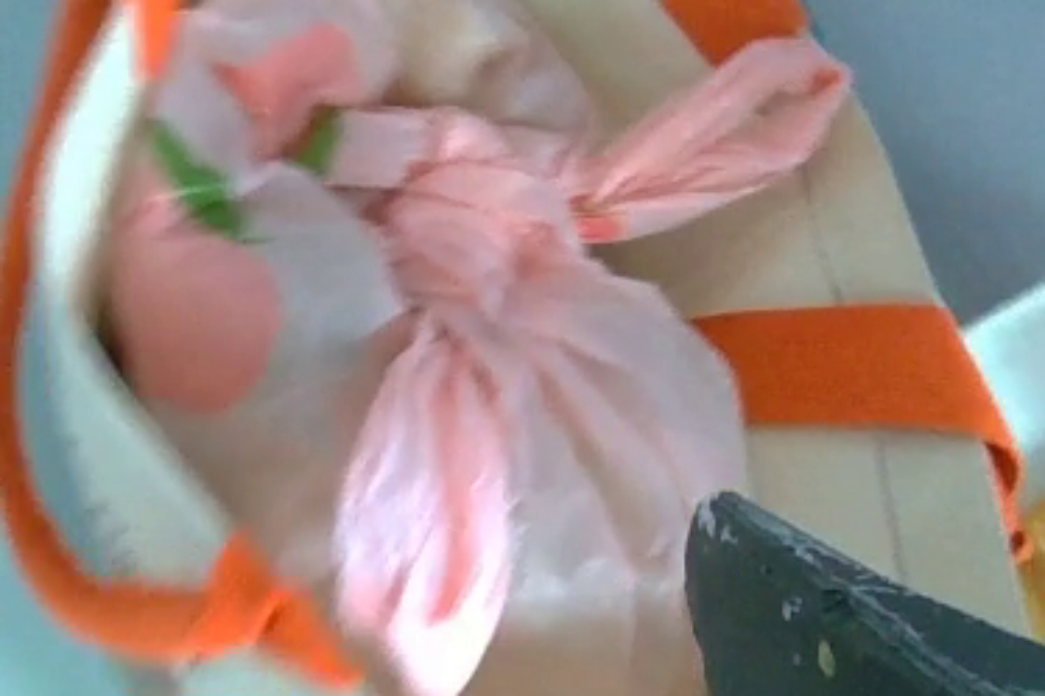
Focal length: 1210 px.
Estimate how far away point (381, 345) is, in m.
0.287
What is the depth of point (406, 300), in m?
0.310
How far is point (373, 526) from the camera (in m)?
0.244
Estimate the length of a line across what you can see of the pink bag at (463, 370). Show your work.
True size ≈ 17.9 cm
Endpoints: (106, 287), (740, 436)
Size in the image = √((740 − 106)² + (436 − 287)²) = 651 px
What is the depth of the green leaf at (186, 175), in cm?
30.2
